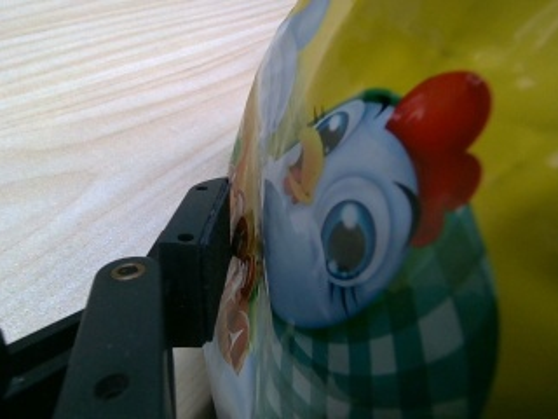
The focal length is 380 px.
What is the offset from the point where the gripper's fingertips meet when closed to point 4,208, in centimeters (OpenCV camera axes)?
(-9.8, -0.2, 0.9)

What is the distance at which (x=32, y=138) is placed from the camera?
13.9cm

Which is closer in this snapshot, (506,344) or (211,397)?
(506,344)

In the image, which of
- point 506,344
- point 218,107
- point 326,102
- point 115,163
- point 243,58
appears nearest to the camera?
point 506,344

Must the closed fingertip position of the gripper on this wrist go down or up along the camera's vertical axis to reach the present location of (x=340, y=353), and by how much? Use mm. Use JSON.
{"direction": "down", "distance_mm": 20}

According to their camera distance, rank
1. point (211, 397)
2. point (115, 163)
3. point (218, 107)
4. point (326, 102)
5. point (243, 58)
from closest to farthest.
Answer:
point (326, 102)
point (211, 397)
point (115, 163)
point (218, 107)
point (243, 58)

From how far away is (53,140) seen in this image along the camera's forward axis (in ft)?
0.46

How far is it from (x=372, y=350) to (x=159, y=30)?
0.21 meters

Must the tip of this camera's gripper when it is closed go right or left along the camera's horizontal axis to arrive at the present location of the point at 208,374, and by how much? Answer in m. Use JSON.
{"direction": "left", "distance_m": 0.031}

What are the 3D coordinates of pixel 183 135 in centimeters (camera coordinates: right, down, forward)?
(-4.1, -3.2, 16.5)

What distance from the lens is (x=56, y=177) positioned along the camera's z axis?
0.436 feet

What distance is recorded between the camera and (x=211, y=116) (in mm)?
179

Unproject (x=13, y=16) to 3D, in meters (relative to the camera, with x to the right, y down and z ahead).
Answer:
(-0.123, -0.089, 0.175)

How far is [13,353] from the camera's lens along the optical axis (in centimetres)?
6.0

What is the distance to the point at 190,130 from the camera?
0.17 meters

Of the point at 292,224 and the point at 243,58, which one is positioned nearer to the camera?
the point at 292,224

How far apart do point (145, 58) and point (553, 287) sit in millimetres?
195

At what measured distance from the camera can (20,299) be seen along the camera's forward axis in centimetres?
10.6

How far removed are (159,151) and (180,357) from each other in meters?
0.08

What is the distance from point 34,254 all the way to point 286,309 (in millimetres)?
88

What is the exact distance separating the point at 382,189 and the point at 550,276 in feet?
0.07

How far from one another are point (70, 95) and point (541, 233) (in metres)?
0.17

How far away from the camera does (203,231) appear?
0.08 metres

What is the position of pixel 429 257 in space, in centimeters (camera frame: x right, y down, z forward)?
(1.9, 0.6, 4.8)

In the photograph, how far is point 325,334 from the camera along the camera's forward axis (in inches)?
2.38

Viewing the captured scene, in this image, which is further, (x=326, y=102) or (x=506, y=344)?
(x=326, y=102)

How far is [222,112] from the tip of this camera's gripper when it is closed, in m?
0.10
